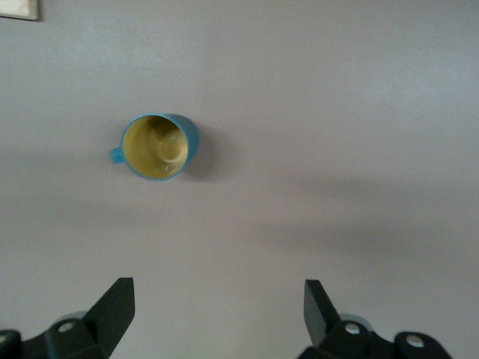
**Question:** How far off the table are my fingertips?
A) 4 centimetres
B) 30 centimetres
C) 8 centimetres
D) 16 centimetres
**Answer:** B

